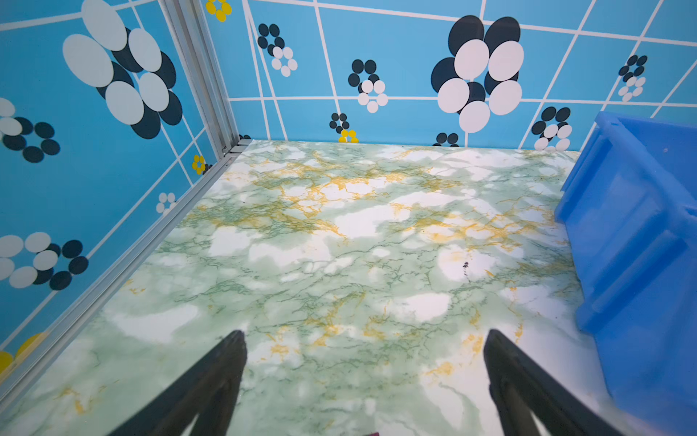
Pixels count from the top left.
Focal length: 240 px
### What 3D move, in the hand's own frame, puts the fingertips on the bright blue rectangular plastic bin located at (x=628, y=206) (centimetres)? A rough figure will do.
20 cm right, 0 cm up, 10 cm forward

